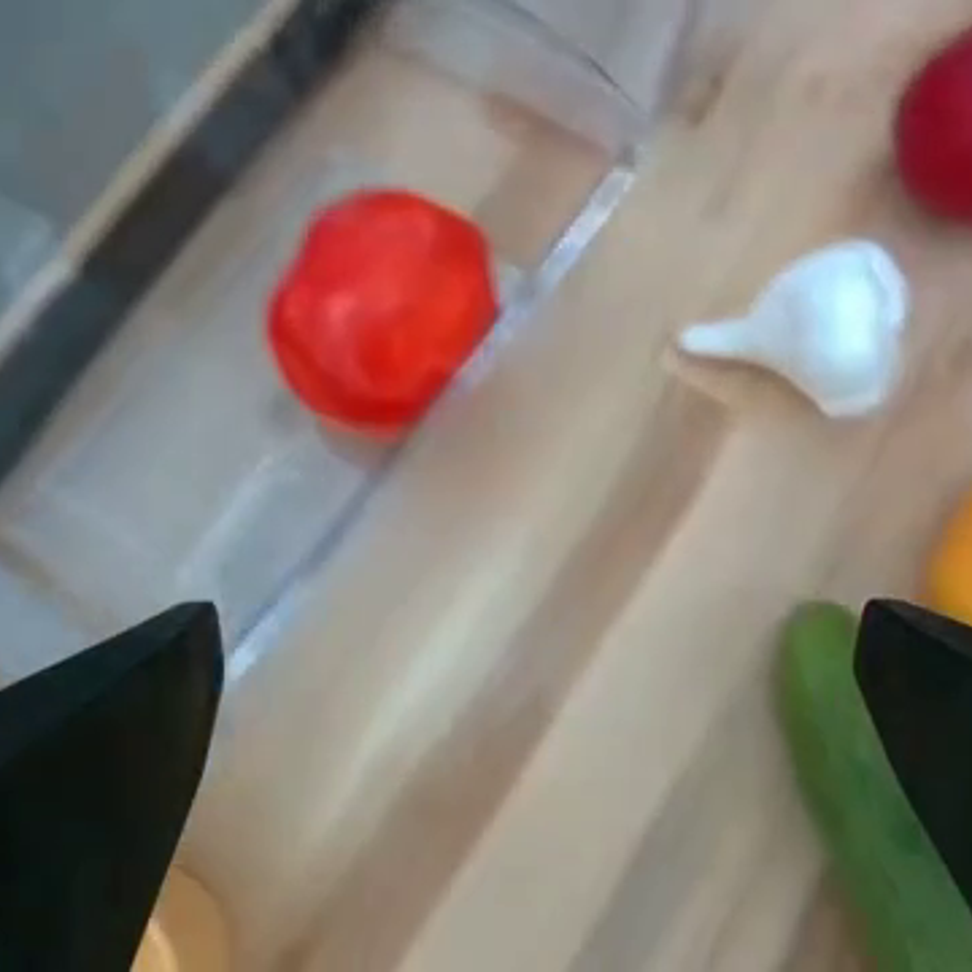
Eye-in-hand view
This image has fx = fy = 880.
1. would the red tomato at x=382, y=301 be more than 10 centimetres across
No.
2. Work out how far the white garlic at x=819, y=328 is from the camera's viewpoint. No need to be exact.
28 centimetres from the camera.
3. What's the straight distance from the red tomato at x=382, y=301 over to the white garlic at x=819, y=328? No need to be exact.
14 centimetres or so.
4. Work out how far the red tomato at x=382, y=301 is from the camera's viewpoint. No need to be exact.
Close to 27 centimetres.
